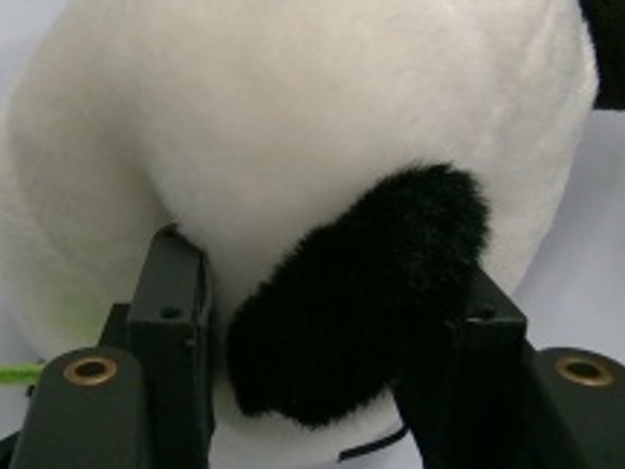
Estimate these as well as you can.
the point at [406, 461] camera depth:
0.199m
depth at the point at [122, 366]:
0.069m
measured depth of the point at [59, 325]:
0.124m
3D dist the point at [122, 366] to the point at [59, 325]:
0.064m
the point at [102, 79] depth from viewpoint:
0.091m
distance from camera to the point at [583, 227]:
0.323m
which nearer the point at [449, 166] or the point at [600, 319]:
The point at [449, 166]
